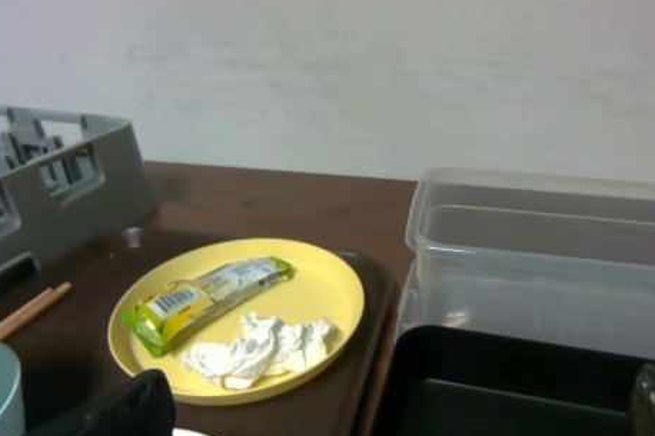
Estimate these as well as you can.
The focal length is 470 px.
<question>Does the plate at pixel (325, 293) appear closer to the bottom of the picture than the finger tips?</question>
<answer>no</answer>
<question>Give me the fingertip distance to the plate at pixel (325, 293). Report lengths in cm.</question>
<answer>30.3</answer>
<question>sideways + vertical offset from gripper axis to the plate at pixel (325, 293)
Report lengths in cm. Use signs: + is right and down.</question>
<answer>(-5.8, 13.3)</answer>
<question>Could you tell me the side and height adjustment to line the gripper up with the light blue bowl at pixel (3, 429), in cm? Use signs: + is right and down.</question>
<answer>(-20.2, 11.7)</answer>
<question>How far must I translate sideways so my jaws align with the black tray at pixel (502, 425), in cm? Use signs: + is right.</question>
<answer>6.9</answer>
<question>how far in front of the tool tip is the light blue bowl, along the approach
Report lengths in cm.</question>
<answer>10.2</answer>
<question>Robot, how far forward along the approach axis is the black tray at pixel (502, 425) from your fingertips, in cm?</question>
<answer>14.5</answer>
